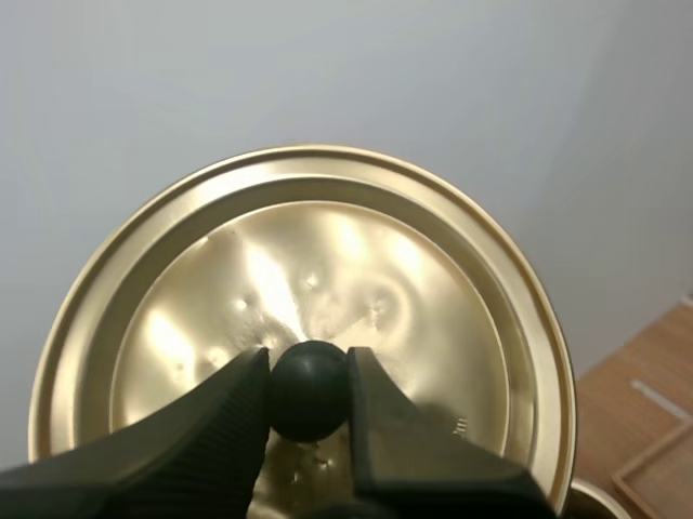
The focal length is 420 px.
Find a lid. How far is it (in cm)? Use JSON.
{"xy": [279, 248], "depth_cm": 15.3}
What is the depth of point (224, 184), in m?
0.15
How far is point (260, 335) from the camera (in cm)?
14.5
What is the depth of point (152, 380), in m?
0.14
